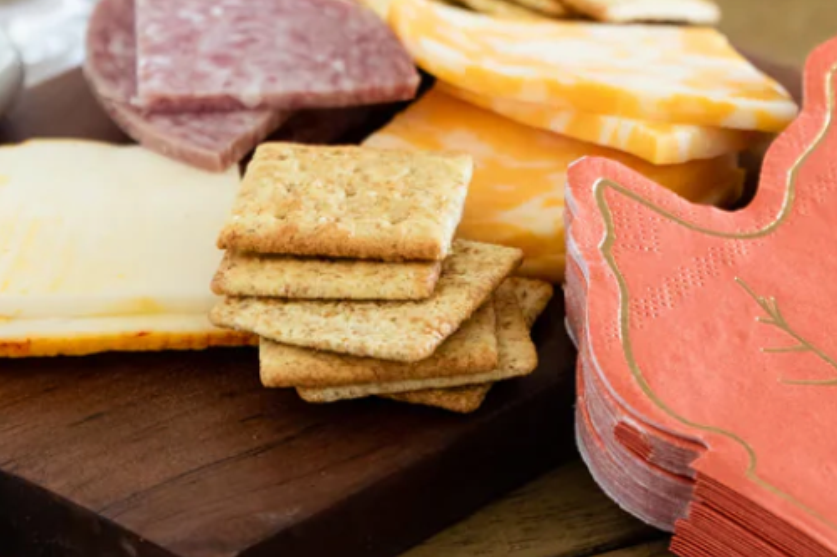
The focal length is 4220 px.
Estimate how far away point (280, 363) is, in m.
0.67
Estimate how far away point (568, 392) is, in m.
0.69
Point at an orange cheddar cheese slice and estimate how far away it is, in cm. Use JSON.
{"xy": [591, 64], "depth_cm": 73.1}
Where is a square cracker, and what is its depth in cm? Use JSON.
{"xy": [384, 316], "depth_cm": 67.4}
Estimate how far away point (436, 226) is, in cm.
67.5
